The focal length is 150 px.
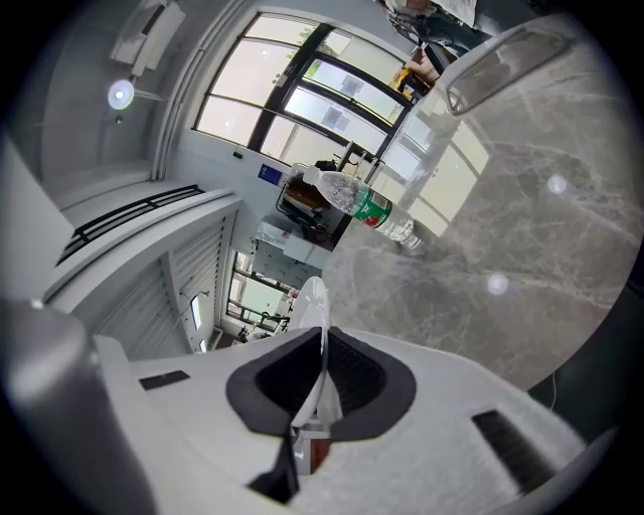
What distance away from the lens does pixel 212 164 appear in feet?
8.85

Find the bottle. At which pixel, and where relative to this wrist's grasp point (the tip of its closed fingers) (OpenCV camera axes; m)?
(366, 208), offset (0.082, -0.129, 0.144)

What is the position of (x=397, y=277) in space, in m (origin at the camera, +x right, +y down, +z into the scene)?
(0.140, 0.046, 0.265)

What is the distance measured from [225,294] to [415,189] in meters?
5.84

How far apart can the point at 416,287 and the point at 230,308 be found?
6490mm

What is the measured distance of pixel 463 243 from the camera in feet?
0.54

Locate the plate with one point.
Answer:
(317,322)

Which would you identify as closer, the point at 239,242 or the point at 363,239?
the point at 363,239

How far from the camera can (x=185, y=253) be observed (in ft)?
7.29

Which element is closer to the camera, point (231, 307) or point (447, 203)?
point (447, 203)

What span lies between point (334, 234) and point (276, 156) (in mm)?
2198

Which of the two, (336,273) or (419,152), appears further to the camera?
(336,273)

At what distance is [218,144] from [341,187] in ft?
12.96

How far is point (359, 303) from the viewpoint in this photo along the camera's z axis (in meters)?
0.34

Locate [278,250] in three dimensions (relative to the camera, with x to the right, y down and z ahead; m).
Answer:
(-0.984, -0.035, 3.235)

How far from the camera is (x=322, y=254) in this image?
3168mm

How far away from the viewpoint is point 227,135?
2629 millimetres

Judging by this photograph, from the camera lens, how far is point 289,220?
3.31 m

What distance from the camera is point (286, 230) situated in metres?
3.11
